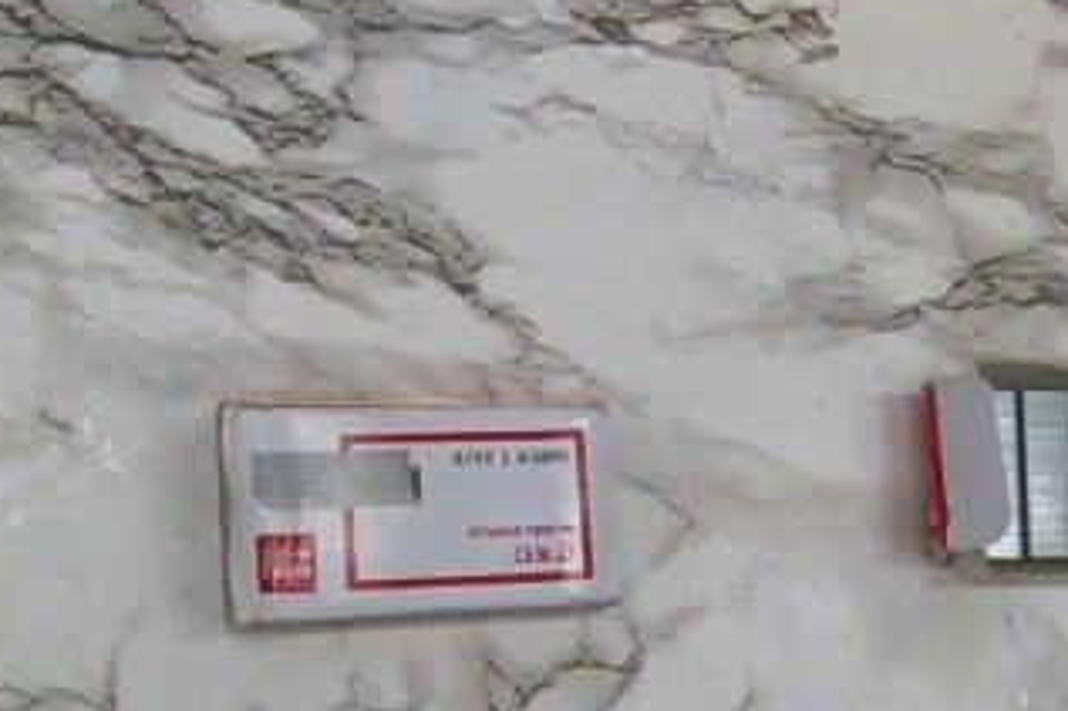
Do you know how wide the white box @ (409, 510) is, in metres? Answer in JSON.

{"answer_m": 0.035}

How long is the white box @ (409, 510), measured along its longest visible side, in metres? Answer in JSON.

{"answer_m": 0.066}

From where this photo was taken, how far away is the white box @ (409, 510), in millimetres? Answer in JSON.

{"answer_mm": 252}

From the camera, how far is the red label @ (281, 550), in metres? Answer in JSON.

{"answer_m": 0.245}

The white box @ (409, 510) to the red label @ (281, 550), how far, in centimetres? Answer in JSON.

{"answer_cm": 2.3}

